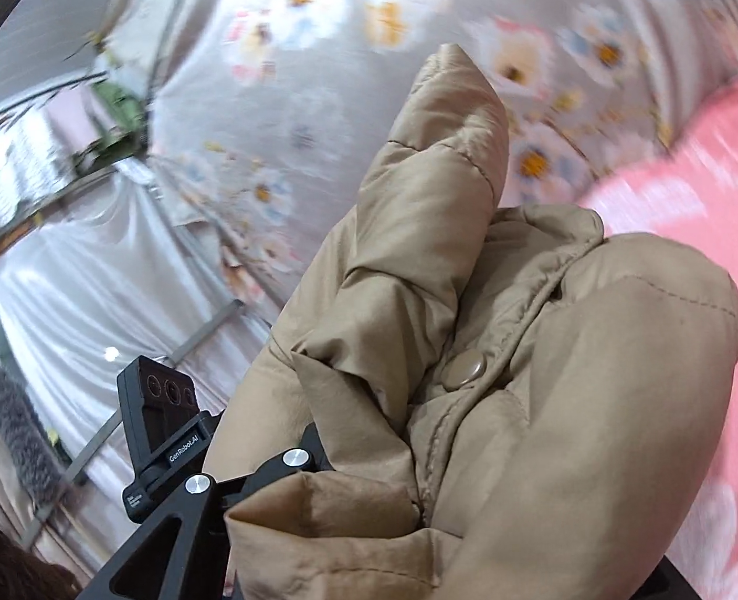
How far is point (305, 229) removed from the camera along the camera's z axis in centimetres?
85.7

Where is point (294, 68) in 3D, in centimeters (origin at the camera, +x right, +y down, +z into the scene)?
(-16.9, -50.4, 56.2)

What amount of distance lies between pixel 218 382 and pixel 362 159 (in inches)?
29.50

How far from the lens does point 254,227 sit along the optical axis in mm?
928

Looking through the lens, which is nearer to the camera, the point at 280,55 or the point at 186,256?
the point at 280,55

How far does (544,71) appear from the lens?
0.43 m

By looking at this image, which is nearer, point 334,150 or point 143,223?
point 334,150

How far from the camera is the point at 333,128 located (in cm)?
63.1

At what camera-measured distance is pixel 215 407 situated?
0.87m

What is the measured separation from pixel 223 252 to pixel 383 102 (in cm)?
67.7

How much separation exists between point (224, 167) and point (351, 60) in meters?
0.48

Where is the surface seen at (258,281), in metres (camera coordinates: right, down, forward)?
(-0.363, -0.061, 1.025)

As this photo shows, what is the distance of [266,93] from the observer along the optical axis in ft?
2.03

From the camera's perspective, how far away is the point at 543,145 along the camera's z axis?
530mm

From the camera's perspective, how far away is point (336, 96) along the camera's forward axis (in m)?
0.58

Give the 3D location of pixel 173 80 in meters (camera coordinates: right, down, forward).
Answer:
(-0.577, -0.642, 0.655)

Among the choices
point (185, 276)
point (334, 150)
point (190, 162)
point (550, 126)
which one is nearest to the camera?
point (550, 126)

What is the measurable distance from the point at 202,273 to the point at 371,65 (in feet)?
2.61

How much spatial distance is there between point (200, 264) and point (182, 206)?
0.21m

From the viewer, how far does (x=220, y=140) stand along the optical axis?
747 millimetres

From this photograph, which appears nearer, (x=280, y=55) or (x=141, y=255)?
(x=280, y=55)

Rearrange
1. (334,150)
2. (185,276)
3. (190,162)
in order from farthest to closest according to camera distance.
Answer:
(185,276) > (190,162) > (334,150)

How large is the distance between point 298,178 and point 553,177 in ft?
1.92
